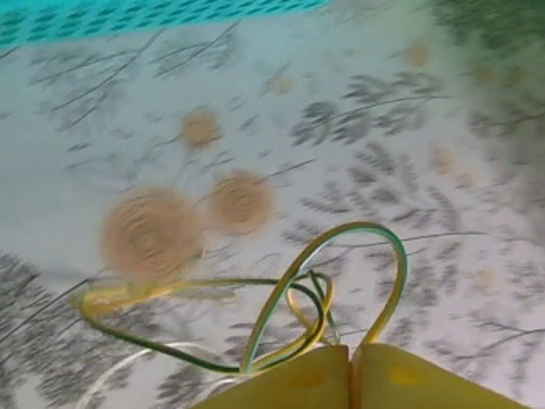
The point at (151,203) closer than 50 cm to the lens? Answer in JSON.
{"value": true}
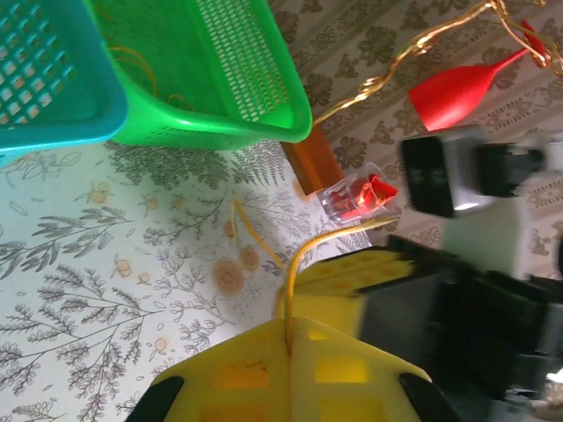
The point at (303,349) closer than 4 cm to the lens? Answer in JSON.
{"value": false}
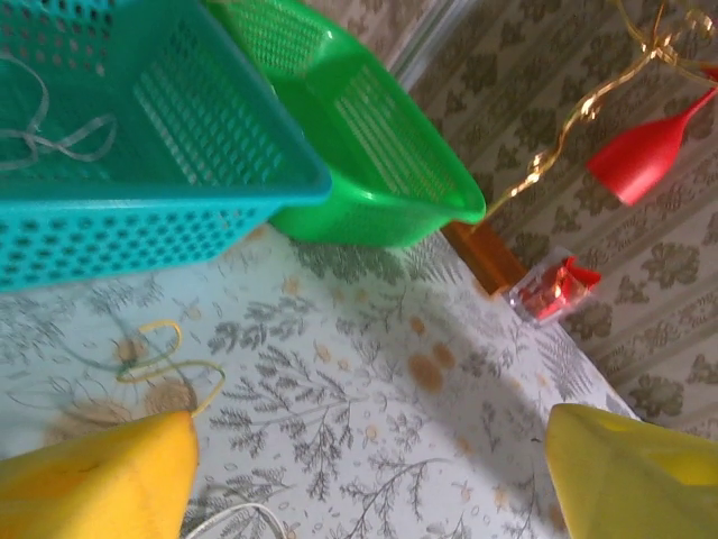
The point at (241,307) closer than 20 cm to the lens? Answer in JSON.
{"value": false}
